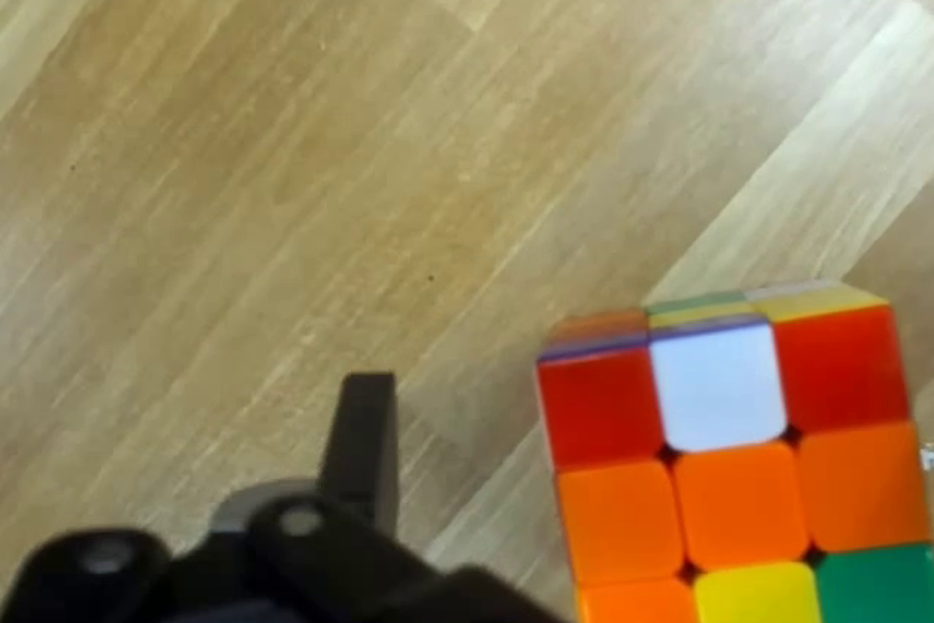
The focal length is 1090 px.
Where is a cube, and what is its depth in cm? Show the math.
Location: (722, 397)
Edges: (561, 513), (918, 455)
Span in pixels = √((918 − 561)² + (513 − 455)²) = 362 px
Physical span ≈ 5.0 cm
Depth = focal length × physical span / span in pixels = 1090 × 5.0 / 362 = 15.1 cm
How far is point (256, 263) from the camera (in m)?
0.228
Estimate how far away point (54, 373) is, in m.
0.235
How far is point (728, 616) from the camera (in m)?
0.154
